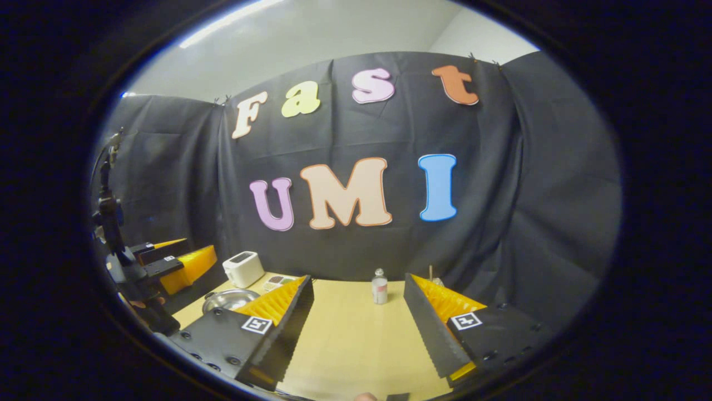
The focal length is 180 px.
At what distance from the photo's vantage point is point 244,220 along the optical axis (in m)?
0.841

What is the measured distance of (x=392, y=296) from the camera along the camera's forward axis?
674 mm

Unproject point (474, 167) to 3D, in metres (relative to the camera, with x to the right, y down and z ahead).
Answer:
(0.523, -0.184, 0.648)

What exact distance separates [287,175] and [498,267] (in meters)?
1.168

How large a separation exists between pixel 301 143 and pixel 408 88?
1.820 feet

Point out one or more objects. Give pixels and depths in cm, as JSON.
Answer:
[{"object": "white toaster", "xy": [242, 269], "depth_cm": 75.0}]

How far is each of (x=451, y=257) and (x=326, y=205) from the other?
636mm

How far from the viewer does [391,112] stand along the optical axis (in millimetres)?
653

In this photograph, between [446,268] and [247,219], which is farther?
[247,219]

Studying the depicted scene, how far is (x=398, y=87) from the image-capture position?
618mm

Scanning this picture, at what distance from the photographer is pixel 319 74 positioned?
63.0 centimetres

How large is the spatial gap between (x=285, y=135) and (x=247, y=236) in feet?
2.148

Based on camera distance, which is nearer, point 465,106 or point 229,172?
point 465,106

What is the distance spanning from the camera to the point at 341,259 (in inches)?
32.24

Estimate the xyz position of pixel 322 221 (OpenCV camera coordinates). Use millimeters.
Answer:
(-149, 83, 769)

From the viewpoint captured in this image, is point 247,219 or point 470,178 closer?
point 470,178

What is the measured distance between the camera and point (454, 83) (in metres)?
0.578

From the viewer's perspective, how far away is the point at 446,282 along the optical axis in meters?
0.745
